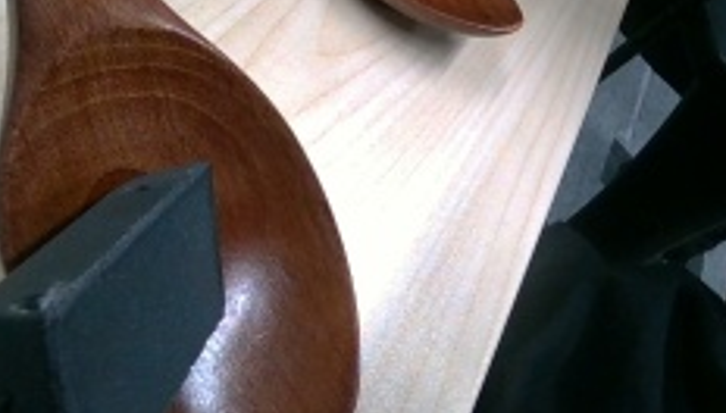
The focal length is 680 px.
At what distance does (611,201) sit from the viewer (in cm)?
45.4

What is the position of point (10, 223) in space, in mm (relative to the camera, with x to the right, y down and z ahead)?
(-37, 2, 77)

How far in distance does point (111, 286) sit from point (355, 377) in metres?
0.044

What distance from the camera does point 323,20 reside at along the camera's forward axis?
5.95 inches

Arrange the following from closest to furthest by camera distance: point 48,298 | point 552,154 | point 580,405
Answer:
point 48,298 → point 552,154 → point 580,405

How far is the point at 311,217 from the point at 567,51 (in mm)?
141

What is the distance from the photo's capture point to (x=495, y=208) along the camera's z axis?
16.0 centimetres

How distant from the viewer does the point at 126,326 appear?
0.069 m

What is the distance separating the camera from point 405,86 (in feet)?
0.520

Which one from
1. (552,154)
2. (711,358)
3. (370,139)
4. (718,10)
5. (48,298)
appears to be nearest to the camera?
(48,298)

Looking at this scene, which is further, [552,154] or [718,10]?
[718,10]

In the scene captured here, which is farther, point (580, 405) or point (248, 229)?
point (580, 405)

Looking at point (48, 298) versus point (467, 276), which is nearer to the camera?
point (48, 298)

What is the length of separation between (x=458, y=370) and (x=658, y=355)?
0.135 m

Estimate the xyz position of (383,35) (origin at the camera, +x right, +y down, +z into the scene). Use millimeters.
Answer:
(5, -41, 161)

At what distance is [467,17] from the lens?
0.162 metres

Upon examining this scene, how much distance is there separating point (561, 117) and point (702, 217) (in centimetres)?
27.9

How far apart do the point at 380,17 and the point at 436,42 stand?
0.058 feet

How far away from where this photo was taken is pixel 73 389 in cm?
6.1

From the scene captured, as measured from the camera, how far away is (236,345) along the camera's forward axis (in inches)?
3.61

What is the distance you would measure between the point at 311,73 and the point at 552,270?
0.151 meters

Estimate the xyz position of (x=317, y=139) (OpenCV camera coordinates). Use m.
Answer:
(-0.009, -0.014, 0.136)

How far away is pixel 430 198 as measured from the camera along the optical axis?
0.148 m
